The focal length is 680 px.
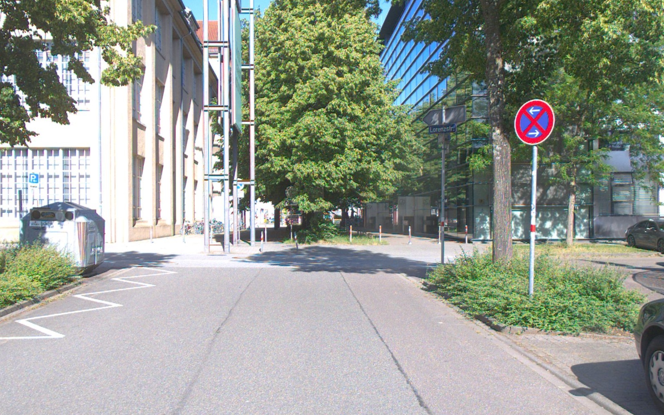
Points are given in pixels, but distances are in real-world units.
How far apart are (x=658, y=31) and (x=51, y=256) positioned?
1106 centimetres

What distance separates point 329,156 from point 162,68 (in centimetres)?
1859

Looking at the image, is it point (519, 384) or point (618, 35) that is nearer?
point (519, 384)

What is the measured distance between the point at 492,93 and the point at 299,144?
21.0 meters

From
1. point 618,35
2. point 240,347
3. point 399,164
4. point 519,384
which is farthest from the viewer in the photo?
point 399,164

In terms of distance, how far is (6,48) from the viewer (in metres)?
11.9

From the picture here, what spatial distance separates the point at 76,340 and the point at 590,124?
84.2 feet

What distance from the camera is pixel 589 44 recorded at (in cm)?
1002

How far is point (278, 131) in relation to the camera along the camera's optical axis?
38.2 meters

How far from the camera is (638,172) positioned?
32139mm

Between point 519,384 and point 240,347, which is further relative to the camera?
point 240,347

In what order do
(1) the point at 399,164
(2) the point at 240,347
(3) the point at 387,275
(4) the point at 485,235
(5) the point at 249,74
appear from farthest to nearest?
(1) the point at 399,164 > (4) the point at 485,235 > (5) the point at 249,74 > (3) the point at 387,275 > (2) the point at 240,347

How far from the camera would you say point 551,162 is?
3466cm

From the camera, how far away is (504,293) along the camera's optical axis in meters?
10.0

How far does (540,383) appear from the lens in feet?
21.0

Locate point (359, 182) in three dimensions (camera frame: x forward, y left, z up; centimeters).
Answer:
(3703, -151, 130)

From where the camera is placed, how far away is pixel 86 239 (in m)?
15.0

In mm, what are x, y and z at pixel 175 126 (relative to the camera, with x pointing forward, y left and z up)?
(53391, 12397, 6107)

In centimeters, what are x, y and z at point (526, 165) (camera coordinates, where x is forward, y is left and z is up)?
(3541, -1007, 207)

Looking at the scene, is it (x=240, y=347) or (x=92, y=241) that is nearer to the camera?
(x=240, y=347)

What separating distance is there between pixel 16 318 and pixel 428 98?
64.2m

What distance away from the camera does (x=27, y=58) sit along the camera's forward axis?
12.7 m

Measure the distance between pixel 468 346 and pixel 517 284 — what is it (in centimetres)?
244
